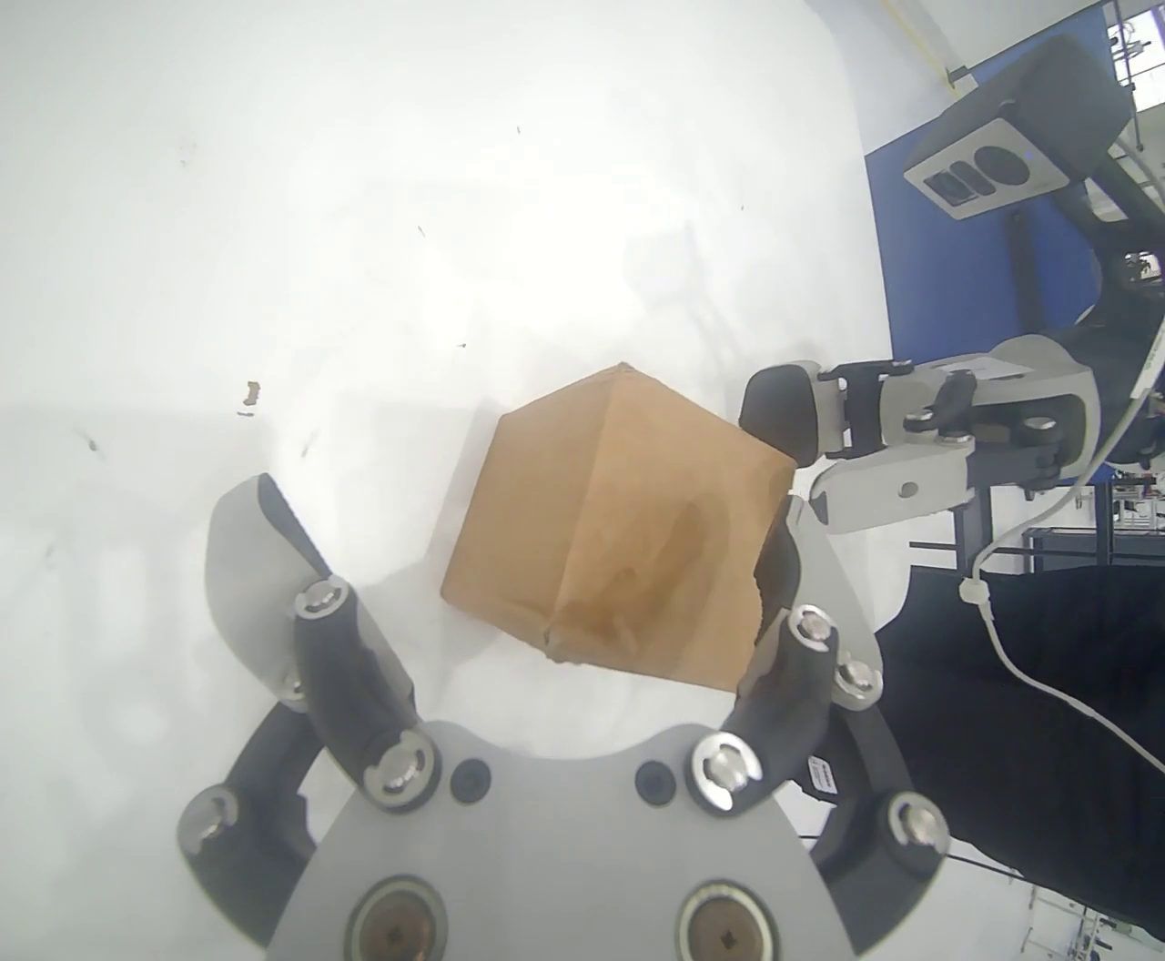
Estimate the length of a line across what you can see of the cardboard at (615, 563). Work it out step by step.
Real size ≈ 7.4 cm
Opposite edges: (582, 661), (675, 392)
Apparent size = √((675 − 582)² + (661 − 392)²) = 285 px
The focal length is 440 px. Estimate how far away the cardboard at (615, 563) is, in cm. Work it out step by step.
Depth = focal length × real size ÷ apparent size = 440 × 7.4 ÷ 285 = 11.4 cm
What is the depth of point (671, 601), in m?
0.113
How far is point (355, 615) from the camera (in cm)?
7.8
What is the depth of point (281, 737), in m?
0.075
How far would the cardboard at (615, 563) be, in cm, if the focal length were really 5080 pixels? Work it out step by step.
Depth = focal length × real size ÷ apparent size = 5080 × 7.4 ÷ 285 = 131.9 cm
